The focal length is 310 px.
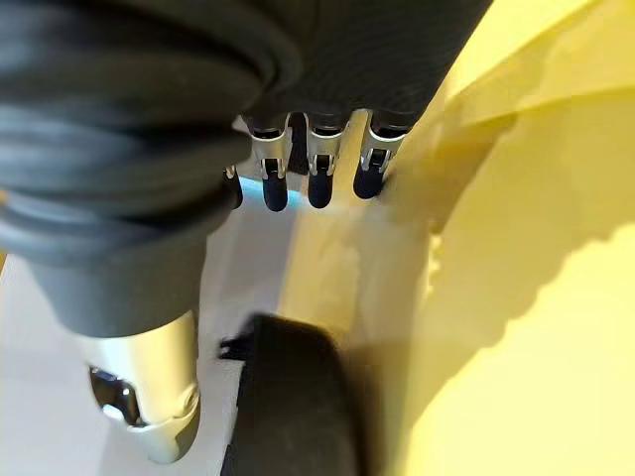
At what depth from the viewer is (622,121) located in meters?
0.061

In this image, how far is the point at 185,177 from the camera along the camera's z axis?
0.055 m

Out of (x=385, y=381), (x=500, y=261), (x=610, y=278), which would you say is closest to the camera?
(x=610, y=278)

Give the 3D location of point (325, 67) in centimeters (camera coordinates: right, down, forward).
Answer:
(0.5, -4.0, 6.8)

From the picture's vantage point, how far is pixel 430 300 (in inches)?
4.27

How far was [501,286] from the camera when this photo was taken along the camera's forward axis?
0.269ft

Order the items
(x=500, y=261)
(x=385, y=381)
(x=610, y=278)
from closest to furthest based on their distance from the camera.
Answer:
1. (x=610, y=278)
2. (x=500, y=261)
3. (x=385, y=381)

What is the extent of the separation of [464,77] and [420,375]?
0.344 feet

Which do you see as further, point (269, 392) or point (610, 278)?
point (269, 392)

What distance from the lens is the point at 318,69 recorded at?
0.068 meters

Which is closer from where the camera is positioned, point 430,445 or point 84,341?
point 84,341

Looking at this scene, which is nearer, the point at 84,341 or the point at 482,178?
the point at 84,341

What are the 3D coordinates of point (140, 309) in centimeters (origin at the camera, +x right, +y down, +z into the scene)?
(-3.4, 1.2, 6.6)

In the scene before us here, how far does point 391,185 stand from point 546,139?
80mm

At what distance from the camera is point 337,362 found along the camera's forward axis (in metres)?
0.155

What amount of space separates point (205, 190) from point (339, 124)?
79 mm

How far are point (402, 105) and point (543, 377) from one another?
0.072 m

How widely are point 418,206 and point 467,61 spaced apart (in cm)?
5.3

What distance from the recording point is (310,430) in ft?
0.383

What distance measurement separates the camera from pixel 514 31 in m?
0.092

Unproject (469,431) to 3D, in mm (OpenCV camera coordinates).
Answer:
(44, 47, 82)

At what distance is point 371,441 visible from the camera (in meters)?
0.123

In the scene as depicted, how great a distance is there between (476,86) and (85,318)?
13.0 centimetres
